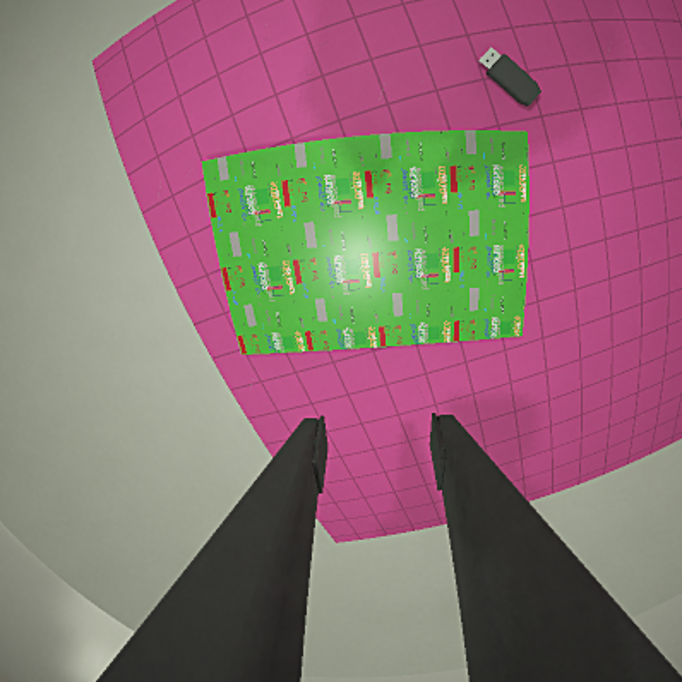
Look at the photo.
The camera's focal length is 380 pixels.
If you want to line up with the plug at pixel (509, 77), is it a left or a right move?
right

would 300 millimetres of forward travel leave the gripper short of the book at pixel (374, 240)
no

Determine the axial distance between the fingertips and the plug at pixel (509, 77). Answer in millimetres. Digits only.
166

Gripper pointing at the book at pixel (374, 240) with under 30 millimetres of offset from its axis?
yes

In the direction the gripper is pointing, how far off is the spot at pixel (609, 215) (millimetres)? Digits only.
174

Please state the horizontal and vertical adjustment that aligns the gripper's axis with the spot at pixel (288, 153). Answer in millimetres.
left 56, up 76

If we only count the gripper's forward direction, how far is the spot at pixel (288, 153) from the fingertips (millimetres)? Digits only.
169

